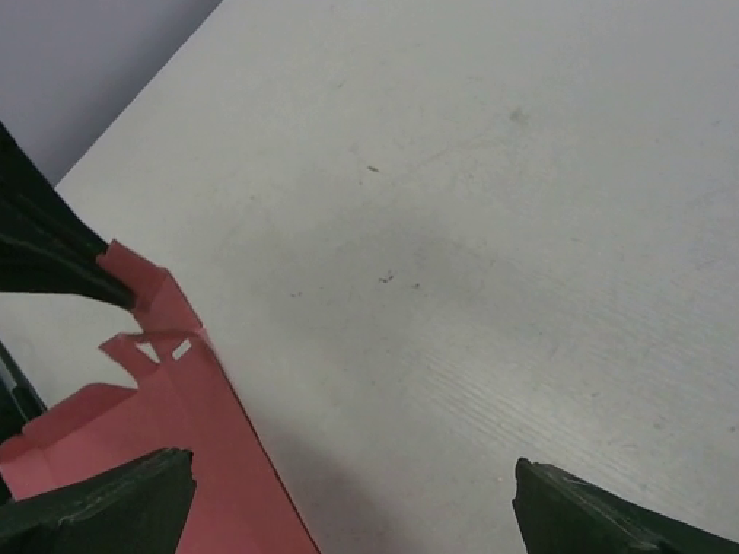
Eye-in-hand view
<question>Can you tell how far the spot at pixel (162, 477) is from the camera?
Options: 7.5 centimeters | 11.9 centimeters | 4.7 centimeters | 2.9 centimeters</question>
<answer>11.9 centimeters</answer>
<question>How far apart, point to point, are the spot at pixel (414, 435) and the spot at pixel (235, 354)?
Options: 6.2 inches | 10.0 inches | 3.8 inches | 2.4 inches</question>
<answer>6.2 inches</answer>
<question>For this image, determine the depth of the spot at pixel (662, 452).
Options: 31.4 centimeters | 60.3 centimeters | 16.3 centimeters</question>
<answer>31.4 centimeters</answer>
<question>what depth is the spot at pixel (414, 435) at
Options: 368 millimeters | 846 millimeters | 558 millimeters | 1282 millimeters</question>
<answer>368 millimeters</answer>
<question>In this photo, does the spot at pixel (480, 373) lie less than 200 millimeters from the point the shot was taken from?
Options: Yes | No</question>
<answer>No</answer>
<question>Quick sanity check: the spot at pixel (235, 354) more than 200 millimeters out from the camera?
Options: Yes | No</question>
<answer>Yes</answer>
